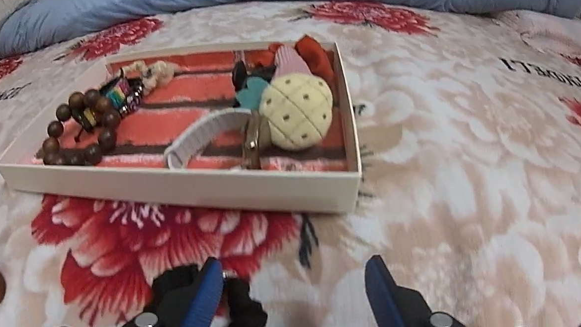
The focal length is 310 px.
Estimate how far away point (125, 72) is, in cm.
32.5
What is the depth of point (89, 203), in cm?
21.2
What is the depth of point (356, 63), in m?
0.369
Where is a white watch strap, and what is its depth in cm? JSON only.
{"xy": [204, 131], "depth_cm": 22.3}
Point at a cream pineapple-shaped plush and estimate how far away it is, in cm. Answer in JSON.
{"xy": [297, 101], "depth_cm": 22.1}
